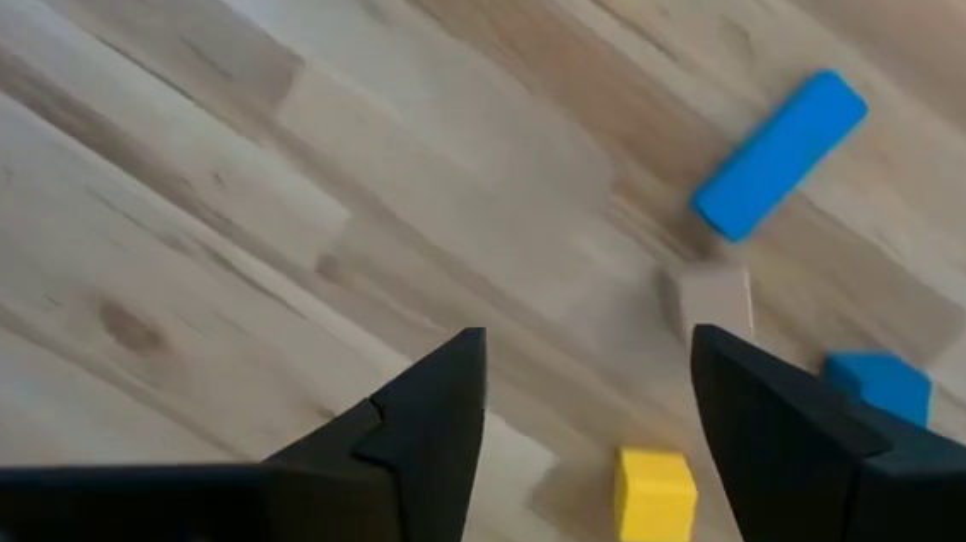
<question>Quick one: in the image, is the tan block located at 714,302 down or up from the blue cube located at 876,387?</question>
<answer>up</answer>
<question>Which horizontal direction in the frame leads the yellow cube located at 654,495 to the blue cube located at 876,387?</question>
<answer>right</answer>
<question>How should the blue bar located at 780,152 be displaced, using the camera's left/right, up/down and forward/back directions, so that it sits where the yellow cube located at 654,495 is? Answer in cm.</question>
<answer>left by 4.9 centimeters, down by 14.4 centimeters, forward by 1.1 centimeters</answer>
<question>Which lateral side of the fingertips, as seen in the photo, is the tan block located at 714,302 on?</question>
<answer>right</answer>
<question>Would a 22 centimeters advance of the gripper leave its fingertips short of the spot where they're even with the blue cube located at 876,387? Answer yes or no.</question>
<answer>no</answer>
